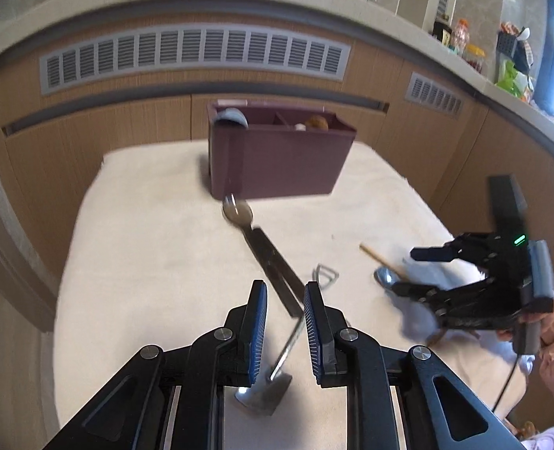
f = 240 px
Could you estimate how far the point at x=275, y=40 is from the camera (centimetres)? Return JSON.
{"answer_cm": 32.8}
In the actual world, the point at x=291, y=165 is how far from the point at x=275, y=40 (centimetres)? Return JSON.
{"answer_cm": 24.7}
I wonder if the point at x=350, y=229 is further away from the camera than the point at x=277, y=256. Return JSON.
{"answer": true}
What is the Euclidean distance between the point at x=277, y=256 and the point at x=350, y=229 (centimetres)? Return JSON.
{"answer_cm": 11.1}
If you stretched a string from the point at x=408, y=194 straight to the point at x=415, y=56, how long would it be (centimetres)? Return JSON.
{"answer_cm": 35.7}
Tell me how far into the scene the point at x=415, y=56 sits, measured from the camera. (in centimetres) Return JSON.
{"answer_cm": 39.7}
camera to the point at x=408, y=194 distance pls
(in centimetres) Return JSON.
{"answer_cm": 38.3}
depth from camera for the point at x=291, y=165
(in centimetres) Return JSON.
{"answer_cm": 29.0}
